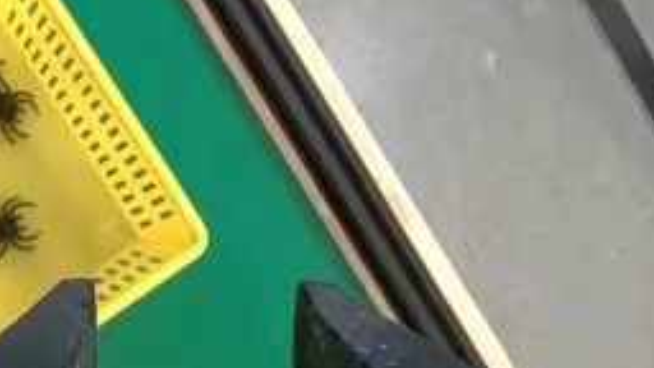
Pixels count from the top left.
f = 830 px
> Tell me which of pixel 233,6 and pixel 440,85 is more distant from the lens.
Pixel 440,85.
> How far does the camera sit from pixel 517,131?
About 60.5 inches.
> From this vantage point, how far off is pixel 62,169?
About 14.5 inches.
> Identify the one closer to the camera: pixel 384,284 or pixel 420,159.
Pixel 384,284.
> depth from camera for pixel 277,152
About 16.8 inches.
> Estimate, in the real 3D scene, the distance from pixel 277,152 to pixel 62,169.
About 4.4 inches.
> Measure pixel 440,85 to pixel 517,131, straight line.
About 6.5 inches.
